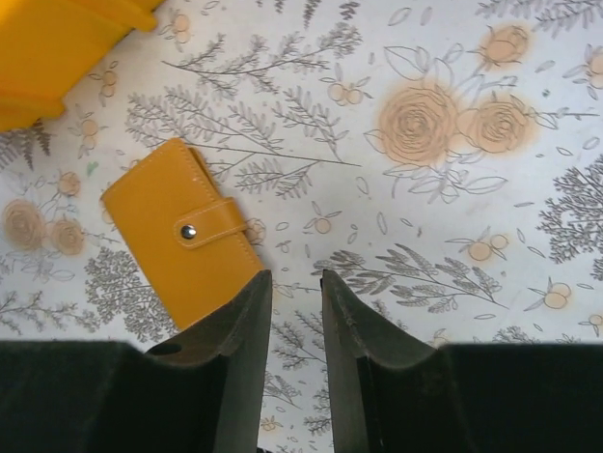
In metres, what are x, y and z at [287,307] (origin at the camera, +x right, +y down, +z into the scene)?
(-0.009, 0.052, 0.243)

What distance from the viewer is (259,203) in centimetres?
23.6

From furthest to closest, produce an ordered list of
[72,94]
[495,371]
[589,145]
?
[72,94], [589,145], [495,371]

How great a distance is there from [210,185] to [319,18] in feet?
0.370

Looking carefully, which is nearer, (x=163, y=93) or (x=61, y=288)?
(x=163, y=93)

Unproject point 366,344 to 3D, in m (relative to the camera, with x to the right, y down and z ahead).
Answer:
(0.014, 0.025, 0.079)

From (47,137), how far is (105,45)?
8.2cm

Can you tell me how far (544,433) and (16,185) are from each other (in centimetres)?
34.4

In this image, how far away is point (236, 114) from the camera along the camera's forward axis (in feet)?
0.756

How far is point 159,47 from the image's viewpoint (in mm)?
235

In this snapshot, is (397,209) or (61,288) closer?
(397,209)

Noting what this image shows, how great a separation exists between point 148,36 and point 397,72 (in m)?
0.155

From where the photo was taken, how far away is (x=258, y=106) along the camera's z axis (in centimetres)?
22.6

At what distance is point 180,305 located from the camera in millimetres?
245

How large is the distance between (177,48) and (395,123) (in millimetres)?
140

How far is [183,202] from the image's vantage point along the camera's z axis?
22.9 centimetres

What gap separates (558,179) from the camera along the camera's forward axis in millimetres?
195

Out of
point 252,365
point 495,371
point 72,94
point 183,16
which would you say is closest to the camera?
point 495,371

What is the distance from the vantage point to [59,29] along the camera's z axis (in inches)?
7.70

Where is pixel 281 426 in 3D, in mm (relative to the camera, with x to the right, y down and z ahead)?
(-14, 138, 259)

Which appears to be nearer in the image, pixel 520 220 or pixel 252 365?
pixel 252 365

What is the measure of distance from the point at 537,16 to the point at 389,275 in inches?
5.99

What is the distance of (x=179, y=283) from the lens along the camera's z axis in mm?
241
